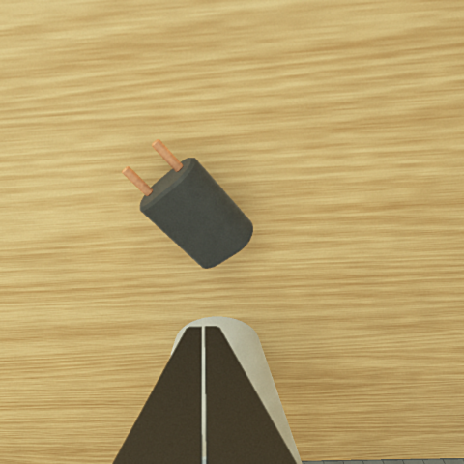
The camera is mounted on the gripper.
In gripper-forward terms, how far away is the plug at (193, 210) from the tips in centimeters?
5.4 cm

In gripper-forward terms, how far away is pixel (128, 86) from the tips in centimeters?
7.9 cm

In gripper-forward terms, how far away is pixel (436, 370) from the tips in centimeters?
8.0 cm

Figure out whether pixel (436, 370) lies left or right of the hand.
right

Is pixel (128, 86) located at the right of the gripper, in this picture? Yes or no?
no

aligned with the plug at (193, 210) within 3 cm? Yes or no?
yes

